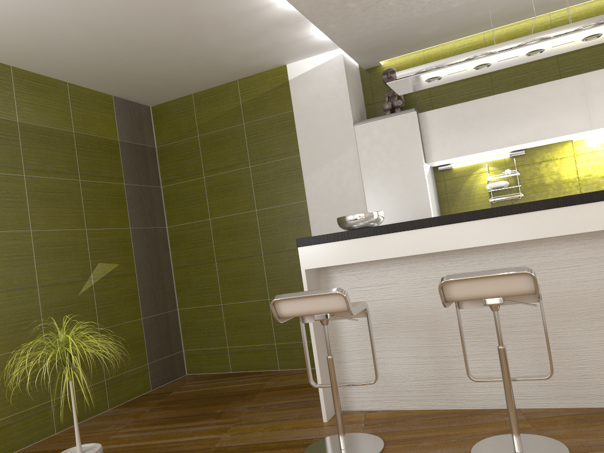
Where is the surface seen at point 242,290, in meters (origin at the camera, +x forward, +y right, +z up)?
(4.97, -0.57, -0.61)

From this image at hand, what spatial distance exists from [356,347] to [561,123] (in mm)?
2338

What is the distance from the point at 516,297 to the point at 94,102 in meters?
3.88

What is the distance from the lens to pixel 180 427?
3.51 m

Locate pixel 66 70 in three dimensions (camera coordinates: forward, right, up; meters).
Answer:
(4.17, -1.88, 1.24)

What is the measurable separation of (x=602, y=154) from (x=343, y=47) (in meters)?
2.24

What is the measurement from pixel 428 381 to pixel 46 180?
10.4 ft

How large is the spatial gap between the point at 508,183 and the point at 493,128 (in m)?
0.49

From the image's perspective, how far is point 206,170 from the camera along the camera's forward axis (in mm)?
5114

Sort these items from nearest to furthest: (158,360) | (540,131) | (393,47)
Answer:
(540,131) < (393,47) < (158,360)

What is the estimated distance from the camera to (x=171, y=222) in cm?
529

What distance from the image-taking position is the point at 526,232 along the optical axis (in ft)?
8.95

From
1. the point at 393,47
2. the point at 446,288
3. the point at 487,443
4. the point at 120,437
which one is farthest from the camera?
the point at 393,47

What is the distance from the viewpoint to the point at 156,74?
4517mm

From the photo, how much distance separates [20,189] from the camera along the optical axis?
3.85m

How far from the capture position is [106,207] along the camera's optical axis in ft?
15.1

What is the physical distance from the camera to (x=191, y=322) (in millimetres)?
5214

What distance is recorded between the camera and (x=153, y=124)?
5.37 m

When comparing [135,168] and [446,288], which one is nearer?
[446,288]

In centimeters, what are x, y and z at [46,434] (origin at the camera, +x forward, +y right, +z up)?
(374, -182, -149)

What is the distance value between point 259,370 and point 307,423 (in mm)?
1749

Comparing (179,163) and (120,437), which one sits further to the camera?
(179,163)

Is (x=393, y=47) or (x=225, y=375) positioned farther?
(x=225, y=375)
